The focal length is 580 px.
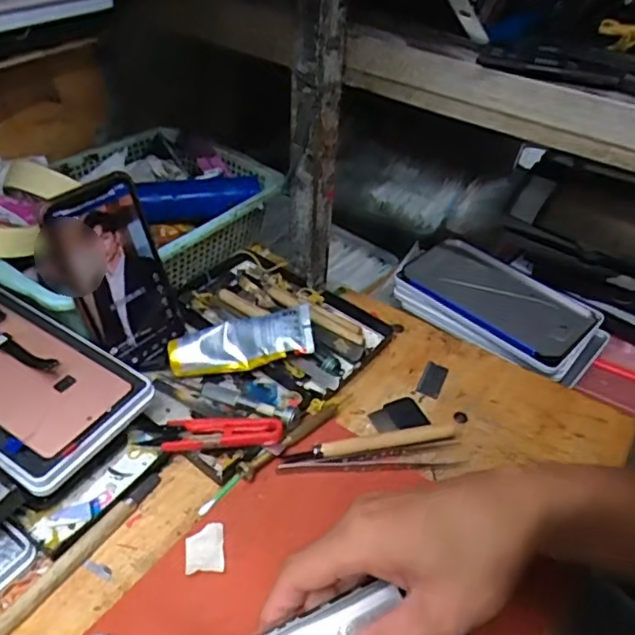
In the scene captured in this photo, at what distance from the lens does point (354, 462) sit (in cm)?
41.0

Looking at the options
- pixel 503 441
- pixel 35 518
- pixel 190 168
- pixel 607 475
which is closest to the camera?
pixel 607 475

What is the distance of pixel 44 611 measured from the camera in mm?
340

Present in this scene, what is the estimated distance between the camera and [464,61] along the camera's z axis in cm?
39.0

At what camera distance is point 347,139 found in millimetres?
871

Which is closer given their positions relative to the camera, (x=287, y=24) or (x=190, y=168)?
(x=287, y=24)

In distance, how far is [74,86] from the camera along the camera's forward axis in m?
0.530

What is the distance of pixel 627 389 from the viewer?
20.63 inches

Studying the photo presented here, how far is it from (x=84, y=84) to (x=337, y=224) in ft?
1.221

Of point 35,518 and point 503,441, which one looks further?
point 503,441

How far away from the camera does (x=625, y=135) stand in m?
0.352

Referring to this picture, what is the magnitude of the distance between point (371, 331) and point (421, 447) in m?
0.125

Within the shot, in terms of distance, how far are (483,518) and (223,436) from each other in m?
0.190

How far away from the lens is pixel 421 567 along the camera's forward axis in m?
0.277

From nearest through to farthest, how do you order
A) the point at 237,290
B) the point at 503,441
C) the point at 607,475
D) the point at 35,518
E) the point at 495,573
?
1. the point at 495,573
2. the point at 607,475
3. the point at 35,518
4. the point at 503,441
5. the point at 237,290

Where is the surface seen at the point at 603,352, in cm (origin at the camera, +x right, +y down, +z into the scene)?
(26.9, 3.3, 55.0)

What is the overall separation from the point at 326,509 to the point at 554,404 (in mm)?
211

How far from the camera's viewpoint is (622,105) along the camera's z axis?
34.7cm

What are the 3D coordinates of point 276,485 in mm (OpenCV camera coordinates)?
(-28, 114, 397)

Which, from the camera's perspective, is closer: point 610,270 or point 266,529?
point 266,529

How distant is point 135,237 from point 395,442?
0.246 meters

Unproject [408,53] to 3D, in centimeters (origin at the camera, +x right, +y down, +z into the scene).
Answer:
(6.2, -17.9, 39.7)

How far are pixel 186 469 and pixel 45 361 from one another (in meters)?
0.125
